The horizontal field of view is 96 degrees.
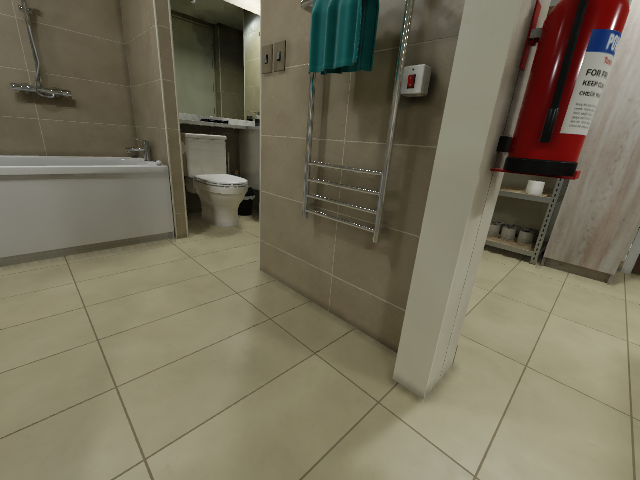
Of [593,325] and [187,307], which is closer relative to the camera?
[187,307]

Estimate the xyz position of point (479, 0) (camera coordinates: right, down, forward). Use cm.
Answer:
(36.5, -54.8, 66.0)

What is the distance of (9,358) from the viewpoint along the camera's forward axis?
1.008 metres

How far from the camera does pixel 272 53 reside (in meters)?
1.370

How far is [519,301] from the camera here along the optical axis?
1669 millimetres

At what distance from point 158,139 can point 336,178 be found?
1603mm

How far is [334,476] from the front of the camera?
725mm

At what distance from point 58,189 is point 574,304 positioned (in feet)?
10.108

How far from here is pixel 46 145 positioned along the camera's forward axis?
6.880ft

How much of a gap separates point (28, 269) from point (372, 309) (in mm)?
1899

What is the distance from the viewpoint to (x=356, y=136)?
3.682 feet

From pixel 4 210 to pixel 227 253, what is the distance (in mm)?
1178

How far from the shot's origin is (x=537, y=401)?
0.994 metres

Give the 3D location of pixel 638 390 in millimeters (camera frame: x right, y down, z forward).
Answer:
(1187, 561, 1076)

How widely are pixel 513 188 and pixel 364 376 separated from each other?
2324 millimetres

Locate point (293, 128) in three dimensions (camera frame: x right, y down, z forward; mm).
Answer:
(-125, -528, 1366)

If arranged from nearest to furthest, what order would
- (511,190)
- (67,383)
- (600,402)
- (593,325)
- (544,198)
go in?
(67,383), (600,402), (593,325), (544,198), (511,190)

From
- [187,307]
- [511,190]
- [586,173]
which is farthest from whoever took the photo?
[511,190]

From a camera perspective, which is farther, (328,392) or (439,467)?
(328,392)

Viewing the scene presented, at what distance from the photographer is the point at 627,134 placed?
178.9cm

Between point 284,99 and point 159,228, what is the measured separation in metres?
1.396

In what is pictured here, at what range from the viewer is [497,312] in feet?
5.038

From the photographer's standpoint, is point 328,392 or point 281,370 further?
point 281,370
